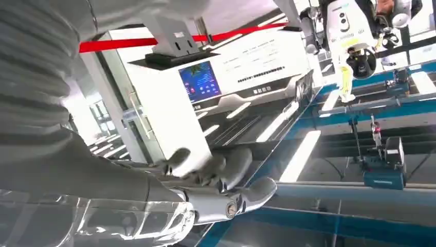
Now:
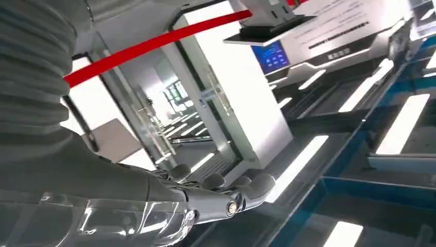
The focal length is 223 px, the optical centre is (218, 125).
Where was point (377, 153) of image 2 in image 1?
[280, 180]
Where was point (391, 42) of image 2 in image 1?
[297, 86]
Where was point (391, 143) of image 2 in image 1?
[291, 171]
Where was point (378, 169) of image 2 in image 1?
[280, 195]
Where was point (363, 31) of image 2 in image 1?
[281, 73]
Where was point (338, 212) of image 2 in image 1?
[243, 238]
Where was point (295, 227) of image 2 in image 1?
out of view
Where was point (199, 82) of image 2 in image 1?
[122, 101]
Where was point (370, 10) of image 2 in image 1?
[285, 57]
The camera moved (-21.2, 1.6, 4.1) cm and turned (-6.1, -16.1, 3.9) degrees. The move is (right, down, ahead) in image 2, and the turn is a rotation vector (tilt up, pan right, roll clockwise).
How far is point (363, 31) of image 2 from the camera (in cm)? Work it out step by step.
In image 1: (281, 73)
Lens distortion: small
Without the rotation = (281, 73) rotated by (6.1, 16.1, -3.9) degrees = (355, 31)
Disparity in x = 355 - 363 = -8 px, too small to triangulate
Depth ≈ 514.5 cm
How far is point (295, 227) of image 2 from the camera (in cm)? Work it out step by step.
In image 1: out of view, so can't triangulate
Depth ≈ 207.6 cm
